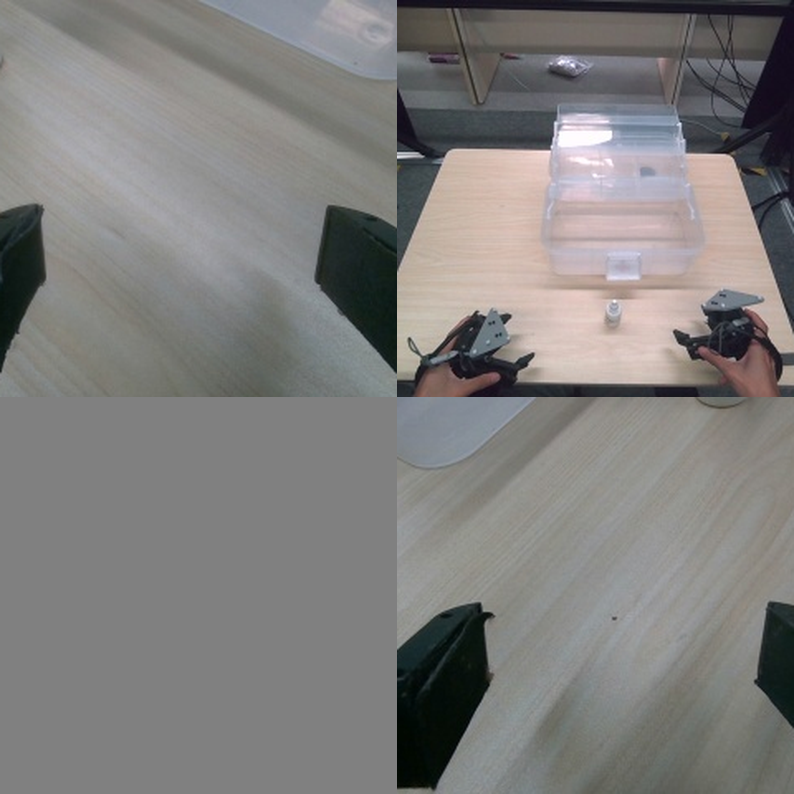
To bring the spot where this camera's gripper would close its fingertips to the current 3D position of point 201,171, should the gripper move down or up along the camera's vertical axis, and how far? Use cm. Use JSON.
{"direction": "up", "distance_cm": 2.0}

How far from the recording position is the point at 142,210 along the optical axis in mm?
138

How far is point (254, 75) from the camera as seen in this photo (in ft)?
0.552

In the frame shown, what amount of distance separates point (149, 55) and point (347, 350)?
0.145 meters

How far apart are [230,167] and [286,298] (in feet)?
0.176

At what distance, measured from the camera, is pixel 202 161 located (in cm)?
14.8

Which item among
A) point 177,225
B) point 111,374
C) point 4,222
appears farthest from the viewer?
point 177,225

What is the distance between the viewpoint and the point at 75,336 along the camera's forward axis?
0.118 meters

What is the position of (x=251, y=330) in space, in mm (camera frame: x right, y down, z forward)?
(18, 44, 124)

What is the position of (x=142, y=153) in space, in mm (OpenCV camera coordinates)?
(-23, -19, 148)

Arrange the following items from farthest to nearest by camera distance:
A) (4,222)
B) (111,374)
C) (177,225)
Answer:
(177,225) → (111,374) → (4,222)

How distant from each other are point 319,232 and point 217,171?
0.044m

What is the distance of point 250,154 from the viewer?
0.497ft

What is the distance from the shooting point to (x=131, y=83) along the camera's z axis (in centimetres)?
16.2

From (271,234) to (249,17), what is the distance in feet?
0.368

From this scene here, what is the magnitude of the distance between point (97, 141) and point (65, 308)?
69 millimetres

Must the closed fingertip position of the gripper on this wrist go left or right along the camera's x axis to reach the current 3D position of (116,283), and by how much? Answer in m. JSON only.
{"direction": "left", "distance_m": 0.022}

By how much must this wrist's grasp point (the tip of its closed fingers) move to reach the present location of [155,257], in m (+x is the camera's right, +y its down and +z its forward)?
(-0.008, 0.013, 0.019)

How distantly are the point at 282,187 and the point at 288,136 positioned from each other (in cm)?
2.4

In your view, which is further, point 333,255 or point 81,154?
point 81,154

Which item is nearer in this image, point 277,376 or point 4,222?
point 4,222

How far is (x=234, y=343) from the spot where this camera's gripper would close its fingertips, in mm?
45

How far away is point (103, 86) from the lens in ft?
0.527

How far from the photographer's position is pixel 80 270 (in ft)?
0.415

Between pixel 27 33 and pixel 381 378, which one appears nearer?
pixel 381 378

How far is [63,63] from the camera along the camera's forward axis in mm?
165

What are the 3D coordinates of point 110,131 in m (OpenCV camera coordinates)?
(-0.038, -0.029, 0.151)
